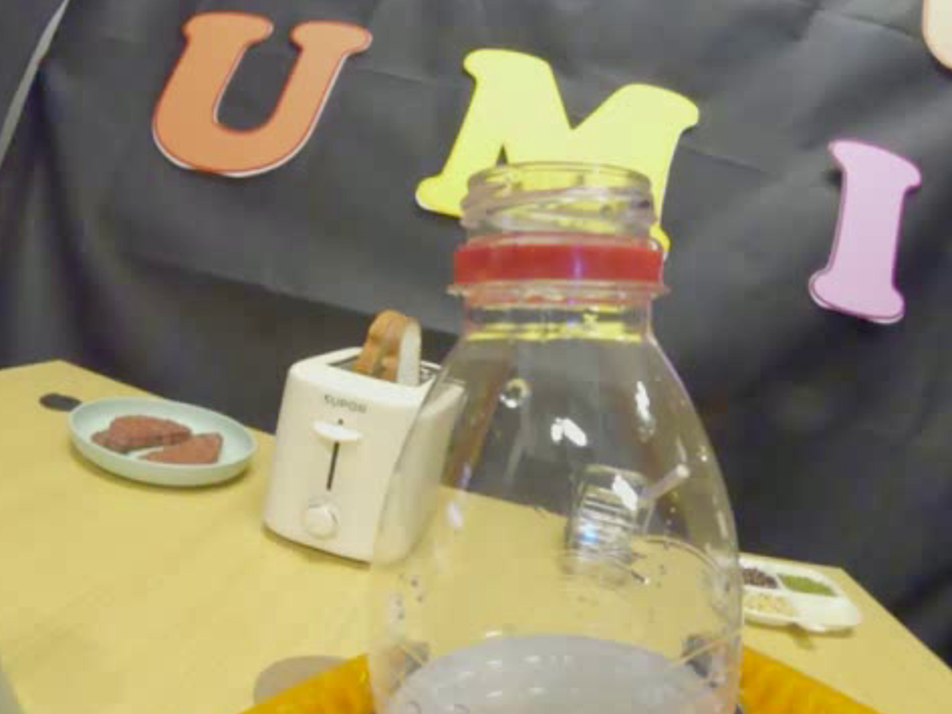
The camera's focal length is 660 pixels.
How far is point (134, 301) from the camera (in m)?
0.82
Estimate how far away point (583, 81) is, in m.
0.84
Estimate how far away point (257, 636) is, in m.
0.37
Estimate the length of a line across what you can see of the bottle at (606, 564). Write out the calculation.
Real size ≈ 5.5 cm
Opposite edges: (380, 564), (737, 564)
Size in the image = 737 - 380 = 357 px
